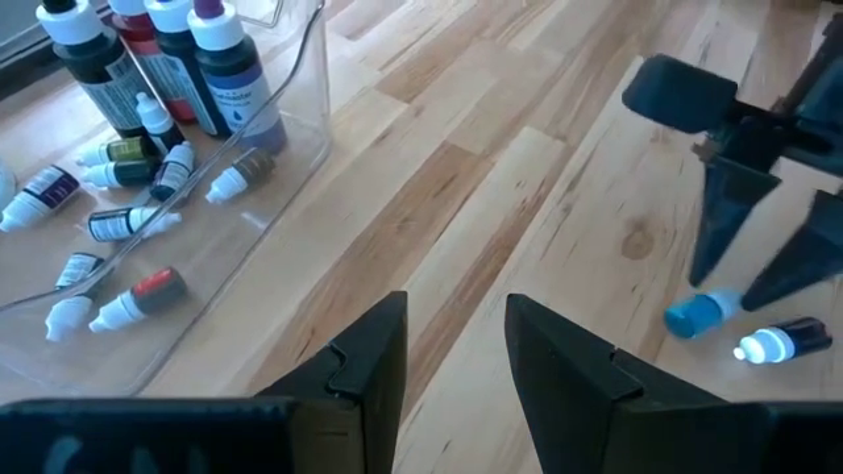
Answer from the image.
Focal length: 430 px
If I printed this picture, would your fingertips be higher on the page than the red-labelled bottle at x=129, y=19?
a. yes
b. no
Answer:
b
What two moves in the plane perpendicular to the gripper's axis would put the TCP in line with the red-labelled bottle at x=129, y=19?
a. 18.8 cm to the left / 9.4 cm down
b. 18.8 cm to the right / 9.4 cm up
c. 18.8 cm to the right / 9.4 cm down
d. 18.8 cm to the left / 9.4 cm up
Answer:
d
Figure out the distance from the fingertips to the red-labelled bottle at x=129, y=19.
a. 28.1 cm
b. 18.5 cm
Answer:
a
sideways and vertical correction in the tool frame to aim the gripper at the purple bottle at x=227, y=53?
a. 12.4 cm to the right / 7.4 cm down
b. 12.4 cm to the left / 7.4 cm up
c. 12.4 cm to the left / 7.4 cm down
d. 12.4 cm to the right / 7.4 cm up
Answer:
b
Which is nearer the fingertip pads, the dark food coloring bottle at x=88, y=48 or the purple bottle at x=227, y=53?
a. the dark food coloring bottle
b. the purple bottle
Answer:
b
